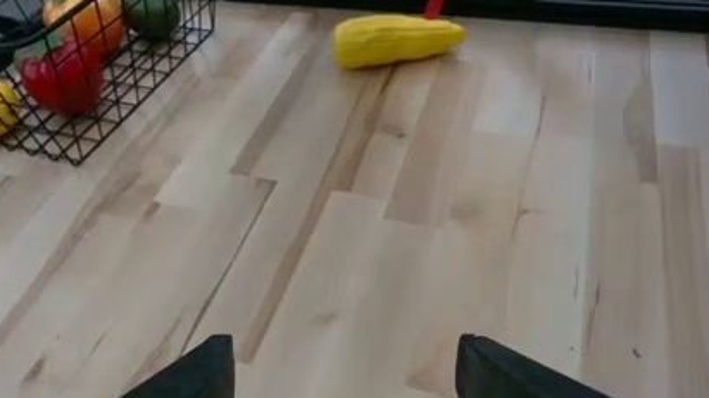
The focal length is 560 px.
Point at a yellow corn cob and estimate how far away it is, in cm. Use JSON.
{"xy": [385, 38], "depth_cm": 50.1}
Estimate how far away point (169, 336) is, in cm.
34.9
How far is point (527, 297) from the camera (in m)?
0.341
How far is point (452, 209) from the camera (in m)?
0.396
